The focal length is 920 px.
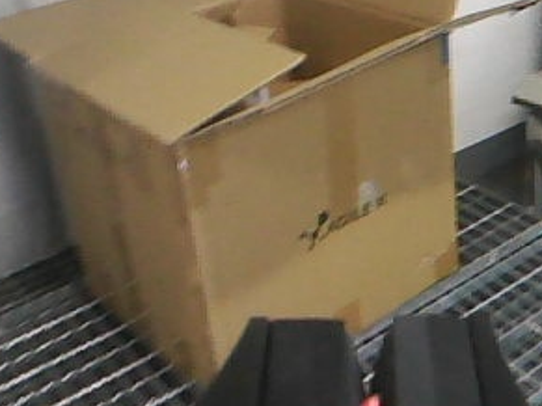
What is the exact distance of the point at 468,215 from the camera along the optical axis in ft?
5.694

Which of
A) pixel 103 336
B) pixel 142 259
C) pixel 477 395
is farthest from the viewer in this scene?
pixel 103 336

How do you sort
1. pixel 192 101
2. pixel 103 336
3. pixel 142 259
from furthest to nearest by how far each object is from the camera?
1. pixel 103 336
2. pixel 142 259
3. pixel 192 101

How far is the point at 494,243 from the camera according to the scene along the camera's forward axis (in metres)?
1.651

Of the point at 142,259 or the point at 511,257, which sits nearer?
the point at 142,259

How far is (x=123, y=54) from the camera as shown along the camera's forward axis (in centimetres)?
136.2

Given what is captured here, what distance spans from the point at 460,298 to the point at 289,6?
60.8 centimetres

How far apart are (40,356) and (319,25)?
721mm

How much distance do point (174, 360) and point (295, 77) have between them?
55.9 cm

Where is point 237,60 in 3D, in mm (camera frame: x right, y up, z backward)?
(-45, 192, -1235)

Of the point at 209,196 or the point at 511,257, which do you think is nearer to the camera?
the point at 209,196

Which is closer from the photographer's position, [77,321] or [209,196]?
[209,196]

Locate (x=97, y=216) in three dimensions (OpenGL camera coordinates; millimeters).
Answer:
(-267, -20, -1473)

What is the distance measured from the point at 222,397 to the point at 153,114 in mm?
1107

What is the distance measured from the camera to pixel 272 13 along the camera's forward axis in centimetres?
166.7

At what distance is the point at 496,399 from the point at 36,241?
5.880 feet

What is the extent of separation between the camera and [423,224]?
4.818 ft

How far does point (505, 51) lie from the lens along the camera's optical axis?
2.096 meters

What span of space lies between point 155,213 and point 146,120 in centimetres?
14.8

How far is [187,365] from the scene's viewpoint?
139.3 cm

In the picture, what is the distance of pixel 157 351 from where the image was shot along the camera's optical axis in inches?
58.29

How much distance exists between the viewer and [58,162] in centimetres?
153.9

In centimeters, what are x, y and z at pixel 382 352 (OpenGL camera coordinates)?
(1.3, -1.7, -10.7)
